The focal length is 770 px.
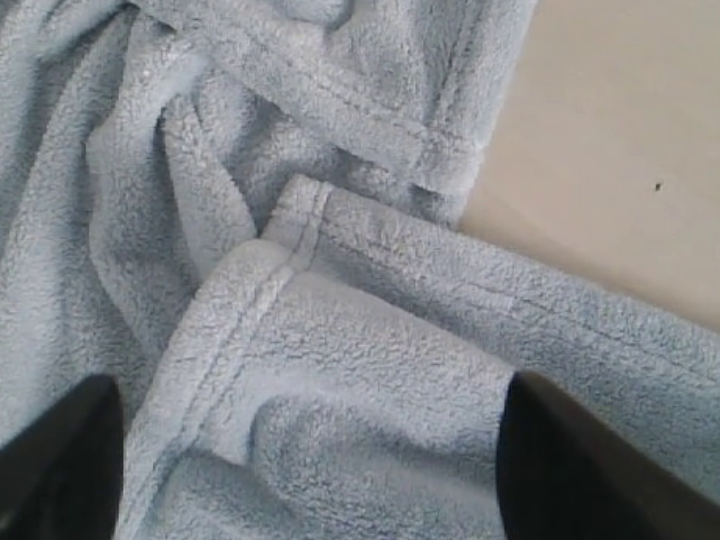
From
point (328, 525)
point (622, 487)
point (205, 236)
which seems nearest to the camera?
point (622, 487)

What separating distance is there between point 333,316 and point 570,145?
0.369 ft

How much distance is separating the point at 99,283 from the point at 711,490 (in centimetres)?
24.4

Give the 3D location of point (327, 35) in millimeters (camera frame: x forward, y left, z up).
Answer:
(316, 14, 98)

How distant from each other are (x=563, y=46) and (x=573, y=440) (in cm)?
23.7

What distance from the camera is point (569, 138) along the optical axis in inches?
11.64

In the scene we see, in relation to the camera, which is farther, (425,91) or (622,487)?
(425,91)

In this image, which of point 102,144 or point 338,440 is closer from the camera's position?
point 338,440

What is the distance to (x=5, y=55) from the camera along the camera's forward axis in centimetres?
33.4

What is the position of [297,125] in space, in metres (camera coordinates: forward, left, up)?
(0.318, 0.026, 0.060)

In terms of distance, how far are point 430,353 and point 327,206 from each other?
3.05 inches

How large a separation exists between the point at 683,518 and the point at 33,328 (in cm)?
29.1

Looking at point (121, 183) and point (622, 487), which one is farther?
point (121, 183)

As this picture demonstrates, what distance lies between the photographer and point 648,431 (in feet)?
0.912

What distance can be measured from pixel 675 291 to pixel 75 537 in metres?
0.238

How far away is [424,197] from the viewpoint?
30.4 cm

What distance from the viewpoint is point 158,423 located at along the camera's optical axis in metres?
0.287

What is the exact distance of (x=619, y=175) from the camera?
0.291 m

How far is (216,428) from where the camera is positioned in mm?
283

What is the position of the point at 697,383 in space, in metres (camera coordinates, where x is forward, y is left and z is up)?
(0.277, -0.115, -0.038)

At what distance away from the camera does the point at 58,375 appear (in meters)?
0.320

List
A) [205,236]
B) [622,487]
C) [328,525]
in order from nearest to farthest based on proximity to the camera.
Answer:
[622,487], [328,525], [205,236]

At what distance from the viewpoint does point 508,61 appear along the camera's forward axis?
303 millimetres
